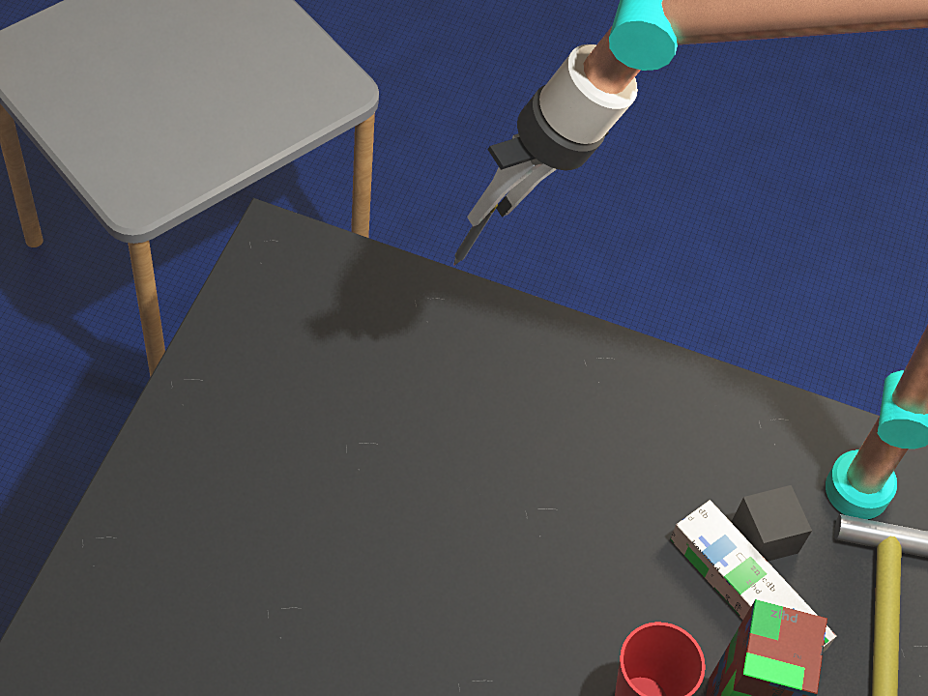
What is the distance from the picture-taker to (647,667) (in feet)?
5.064

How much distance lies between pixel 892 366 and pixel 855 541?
1008mm

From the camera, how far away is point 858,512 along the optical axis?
5.456ft

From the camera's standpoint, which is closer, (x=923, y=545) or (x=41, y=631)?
(x=41, y=631)

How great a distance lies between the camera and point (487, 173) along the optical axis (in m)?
2.748

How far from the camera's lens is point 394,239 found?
2.656m

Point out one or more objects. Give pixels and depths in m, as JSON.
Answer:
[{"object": "pen", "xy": [471, 239], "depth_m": 1.497}, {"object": "cube", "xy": [772, 523], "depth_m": 1.607}]

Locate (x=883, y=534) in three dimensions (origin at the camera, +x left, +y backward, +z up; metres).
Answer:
(-0.437, -1.643, -0.194)

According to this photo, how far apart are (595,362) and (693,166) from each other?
3.669 feet

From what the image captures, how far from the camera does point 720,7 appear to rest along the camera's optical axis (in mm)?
1199

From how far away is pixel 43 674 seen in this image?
1.517 meters

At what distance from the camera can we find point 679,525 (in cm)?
161.8

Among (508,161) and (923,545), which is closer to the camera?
(508,161)

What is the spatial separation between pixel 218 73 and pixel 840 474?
1060mm

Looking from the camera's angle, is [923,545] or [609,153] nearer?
[923,545]

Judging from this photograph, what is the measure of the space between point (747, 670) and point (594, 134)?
1.578ft

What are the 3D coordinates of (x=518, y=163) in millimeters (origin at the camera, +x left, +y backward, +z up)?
(-47, -1349, 158)

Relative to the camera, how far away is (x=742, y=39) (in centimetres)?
121.0
